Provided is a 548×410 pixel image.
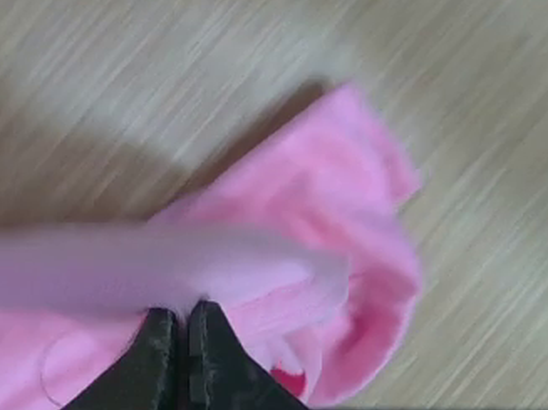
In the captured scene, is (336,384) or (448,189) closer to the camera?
(336,384)

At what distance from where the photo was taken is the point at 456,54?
1.161 ft

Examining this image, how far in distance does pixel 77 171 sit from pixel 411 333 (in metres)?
0.210

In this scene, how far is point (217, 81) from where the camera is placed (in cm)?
30.5

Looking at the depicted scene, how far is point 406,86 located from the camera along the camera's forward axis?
0.346 m

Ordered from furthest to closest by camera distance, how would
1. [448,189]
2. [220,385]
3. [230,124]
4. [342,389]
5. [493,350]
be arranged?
1. [493,350]
2. [448,189]
3. [342,389]
4. [230,124]
5. [220,385]

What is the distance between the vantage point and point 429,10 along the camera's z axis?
0.342 meters

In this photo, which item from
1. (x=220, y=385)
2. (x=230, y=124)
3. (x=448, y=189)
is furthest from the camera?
(x=448, y=189)

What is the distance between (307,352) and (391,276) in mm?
56

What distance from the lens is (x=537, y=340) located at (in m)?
0.422

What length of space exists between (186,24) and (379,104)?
10.8 centimetres

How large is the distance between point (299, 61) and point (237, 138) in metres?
0.047

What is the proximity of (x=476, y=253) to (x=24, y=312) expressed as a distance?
0.251 metres

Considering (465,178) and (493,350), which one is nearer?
(465,178)

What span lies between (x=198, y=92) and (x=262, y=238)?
7.5 centimetres

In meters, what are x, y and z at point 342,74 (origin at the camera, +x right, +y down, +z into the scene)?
(0.033, -0.064, 0.330)

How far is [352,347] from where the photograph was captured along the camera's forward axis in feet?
1.121

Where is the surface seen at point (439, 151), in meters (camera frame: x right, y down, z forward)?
(0.087, -0.028, 0.363)

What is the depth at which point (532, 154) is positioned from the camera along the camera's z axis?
15.28 inches

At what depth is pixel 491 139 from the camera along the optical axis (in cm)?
37.5

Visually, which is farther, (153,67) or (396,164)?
(396,164)

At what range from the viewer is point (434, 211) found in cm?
37.0

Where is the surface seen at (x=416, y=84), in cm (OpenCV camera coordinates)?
(7.2, -6.1, 34.8)
